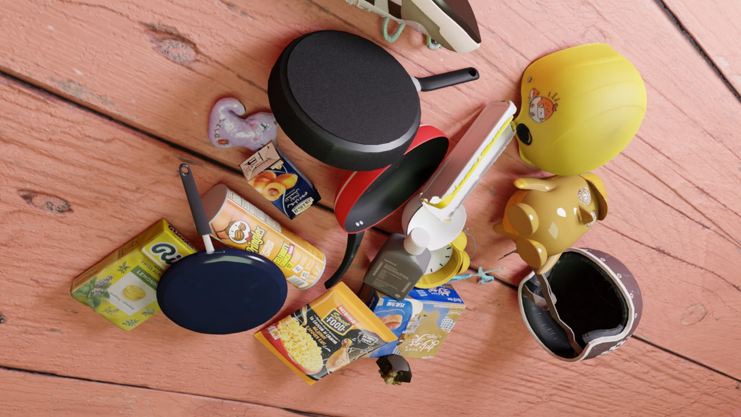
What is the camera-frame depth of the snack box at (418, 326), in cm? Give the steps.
Edges: (361, 299), (462, 300)
Physical size across the line of sight ≈ 20.1 cm
Apparent size = √((462 − 361)² + (300 − 299)²) = 101 px
Focal length ≈ 530 px
Depth = focal length × physical size ÷ apparent size = 530 × 20.1 ÷ 101 = 105.5 cm
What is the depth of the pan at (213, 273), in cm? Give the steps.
Edges: (179, 168), (287, 292)
Physical size across the line of sight ≈ 24.2 cm
Apparent size = √((287 − 179)² + (292 − 168)²) = 164 px
Depth = focal length × physical size ÷ apparent size = 530 × 24.2 ÷ 164 = 78.2 cm
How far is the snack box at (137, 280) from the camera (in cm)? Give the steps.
Edges: (93, 310), (189, 243)
Physical size across the line of sight ≈ 18.2 cm
Apparent size = √((189 − 93)² + (310 − 243)²) = 117 px
Depth = focal length × physical size ÷ apparent size = 530 × 18.2 ÷ 117 = 82.4 cm
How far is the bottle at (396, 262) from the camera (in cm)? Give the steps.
Edges: (410, 234), (374, 288)
Physical size across the line of sight ≈ 11.2 cm
Apparent size = √((410 − 374)² + (288 − 234)²) = 65 px
Depth = focal length × physical size ÷ apparent size = 530 × 11.2 ÷ 65 = 91.3 cm
